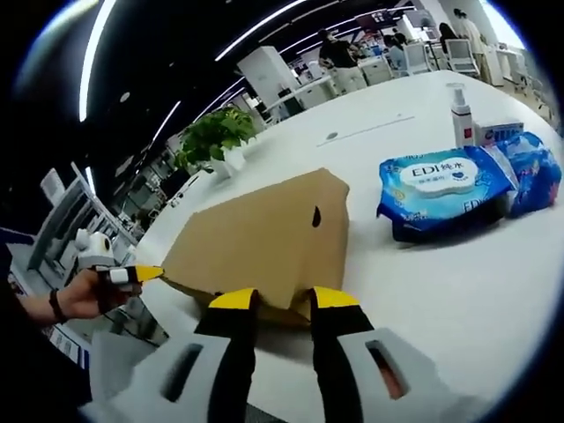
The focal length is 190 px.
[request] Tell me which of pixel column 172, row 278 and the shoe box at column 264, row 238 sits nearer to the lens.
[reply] The shoe box at column 264, row 238, it seems.
